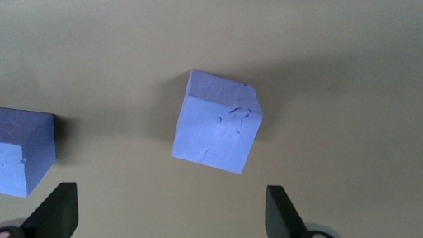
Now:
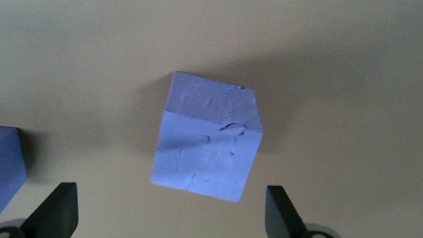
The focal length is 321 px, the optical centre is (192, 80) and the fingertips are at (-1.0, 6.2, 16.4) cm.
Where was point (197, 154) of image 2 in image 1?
[211, 132]
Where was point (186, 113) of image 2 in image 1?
[204, 98]
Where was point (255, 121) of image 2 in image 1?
[256, 108]
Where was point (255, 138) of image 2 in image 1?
[256, 120]
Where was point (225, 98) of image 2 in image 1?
[232, 91]
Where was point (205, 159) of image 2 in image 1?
[217, 136]
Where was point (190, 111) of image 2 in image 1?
[206, 97]
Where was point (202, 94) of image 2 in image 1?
[215, 87]
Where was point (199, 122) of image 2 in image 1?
[214, 105]
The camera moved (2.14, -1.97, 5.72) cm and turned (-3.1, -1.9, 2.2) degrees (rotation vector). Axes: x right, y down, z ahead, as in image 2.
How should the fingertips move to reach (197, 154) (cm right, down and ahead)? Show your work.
Same point in image 1: (211, 132)
Lens distortion: small
With the camera's turn undone = (211, 132) rotated by (3.1, 1.9, -2.2) degrees = (223, 113)
Disparity in y = 113 - 154 = -41 px
Pixels from centre = 113 - 80 = 33 px
Depth = (focal length * move down - pixels from centre * move ahead) / disparity = (321 * (-1.97) - 33 * 5.72) / (-41) = (-632.37 - 188.76) / (-41) = -821.13 / (-41) = 20.0 cm
Right of the camera = (x - centre x) * depth / focal length = (197 - 192) * 20.0 / 321 = 0.3 cm
Down from the camera = (y - centre y) * depth / focal length = (154 - 80) * 20.0 / 321 = 4.6 cm
Offset = (right, down, depth) - fingertips = (0.3, 4.6, 20.0) - (-1.0, 6.2, 16.4) = (1.3, -1.6, 3.6) cm
Between the fingers? no
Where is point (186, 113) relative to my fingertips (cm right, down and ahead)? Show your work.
Same point in image 1: (204, 98)
Lens distortion: small
With the camera's turn undone = (204, 98) rotated by (3.1, 1.9, -2.2) degrees = (215, 80)
Disparity in y = 80 - 113 = -33 px
Pixels from centre = 80 - 80 = 0 px
Depth = (focal length * move down - pixels from centre * move ahead) / disparity = (321 * (-1.97) - 0 * 5.72) / (-33) = (-632.37 - 0) / (-33) = -632.37 / (-33) = 19.2 cm
Right of the camera = (x - centre x) * depth / focal length = (186 - 192) * 19.2 / 321 = -0.4 cm
Down from the camera = (y - centre y) * depth / focal length = (113 - 80) * 19.2 / 321 = 2.0 cm
Offset = (right, down, depth) - fingertips = (-0.4, 2.0, 19.2) - (-1.0, 6.2, 16.4) = (0.6, -4.2, 2.8) cm
Between the fingers? no
